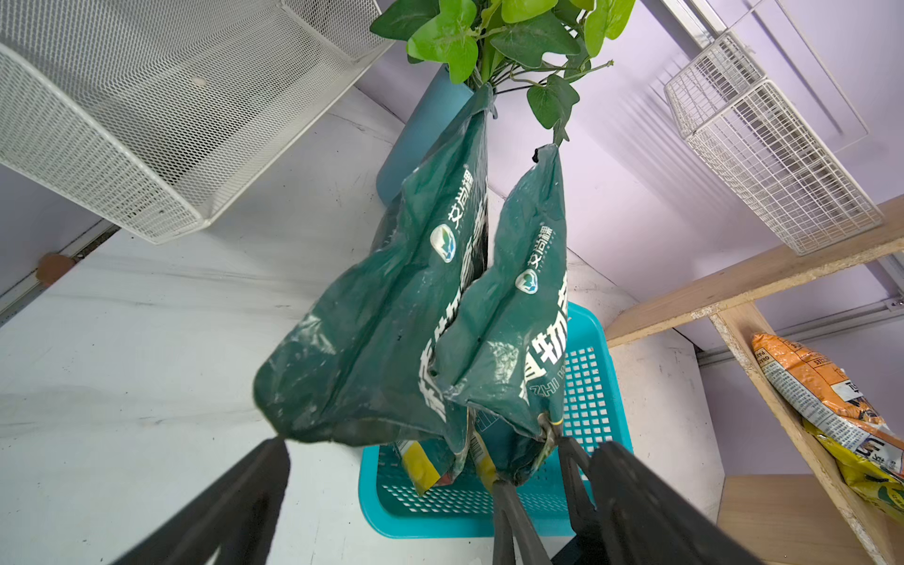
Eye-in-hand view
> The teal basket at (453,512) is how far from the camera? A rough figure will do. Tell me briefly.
Roughly 27 cm.
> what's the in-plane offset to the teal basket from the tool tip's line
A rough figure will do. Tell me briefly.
Slide 1 cm right and 20 cm down.
